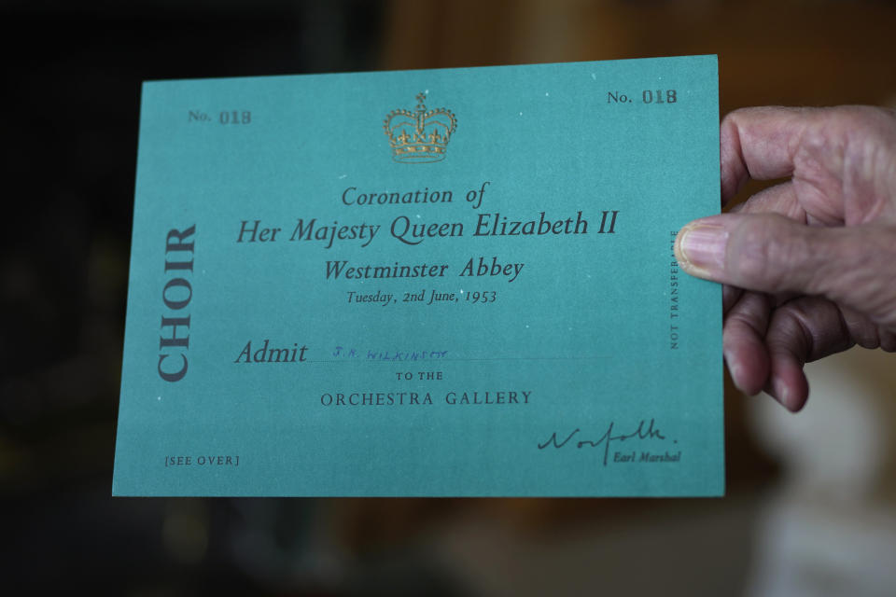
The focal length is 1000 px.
Would you mind estimating how wide the teal green card is? Reply in plain English.
To fit around the teal green card, the fingers should spread 16.0 centimetres.
